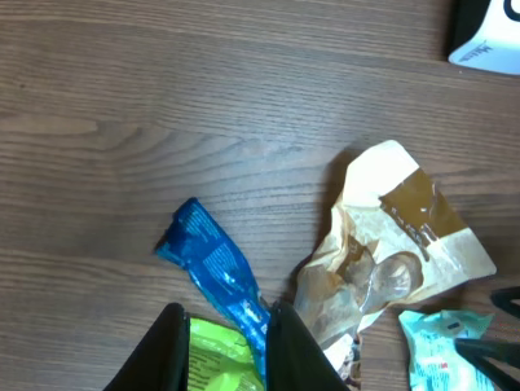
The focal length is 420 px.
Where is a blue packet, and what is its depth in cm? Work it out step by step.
Location: (198, 247)
Endpoints: (211, 304), (250, 270)
Size in the image = sqrt((250 - 211)**2 + (304 - 270)**2) = 52 px
Actual size ~ 4.6 cm
Distance = focal length * actual size / size in the image = 420 * 4.6 / 52 = 37.2 cm
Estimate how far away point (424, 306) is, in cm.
40.3
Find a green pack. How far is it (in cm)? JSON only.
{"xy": [224, 381], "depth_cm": 35.1}
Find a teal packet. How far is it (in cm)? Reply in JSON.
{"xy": [448, 385], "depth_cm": 38.3}
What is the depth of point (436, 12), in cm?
40.0
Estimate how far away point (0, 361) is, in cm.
37.9
